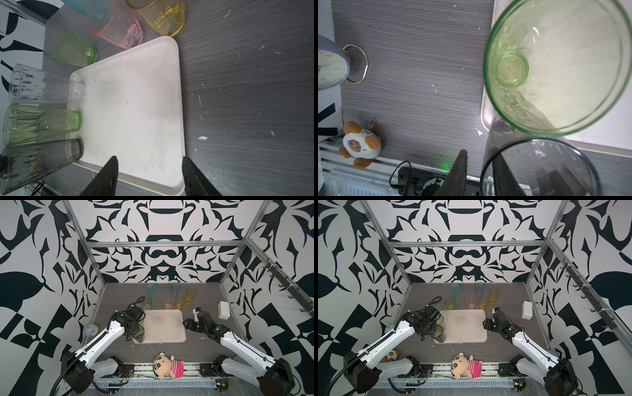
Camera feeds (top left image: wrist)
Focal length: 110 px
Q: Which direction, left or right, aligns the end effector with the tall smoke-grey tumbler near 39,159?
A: Should be left.
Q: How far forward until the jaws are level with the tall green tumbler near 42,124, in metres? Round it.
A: Still 0.13 metres.
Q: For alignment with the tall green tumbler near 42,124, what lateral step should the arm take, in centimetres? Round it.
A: 25 centimetres to the left or so.
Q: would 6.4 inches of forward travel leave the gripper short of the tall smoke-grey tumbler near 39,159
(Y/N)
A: N
